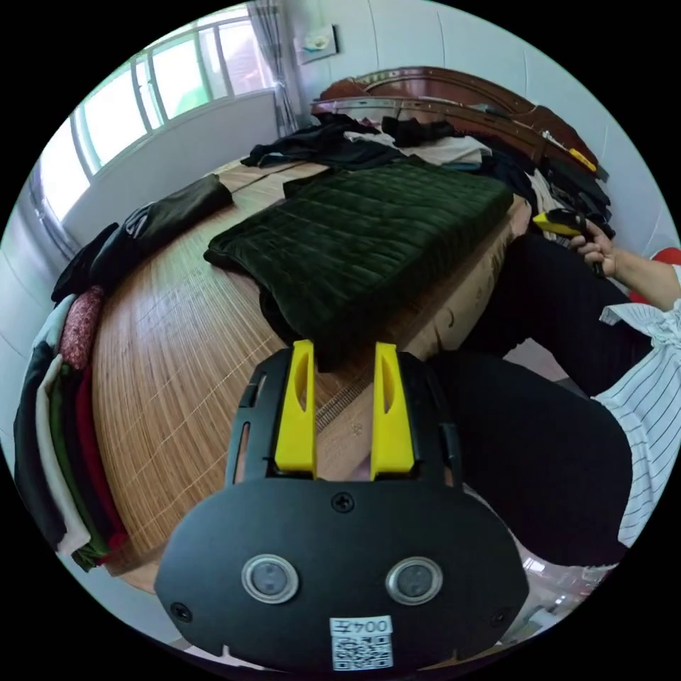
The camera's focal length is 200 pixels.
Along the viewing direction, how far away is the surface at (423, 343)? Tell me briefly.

It's 25.6 centimetres away.

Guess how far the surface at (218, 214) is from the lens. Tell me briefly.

Looks like 49.1 centimetres.

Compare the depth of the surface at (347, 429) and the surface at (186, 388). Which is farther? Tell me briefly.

That would be the surface at (186, 388).

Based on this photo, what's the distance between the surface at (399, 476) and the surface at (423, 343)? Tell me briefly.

About 21.9 centimetres apart.

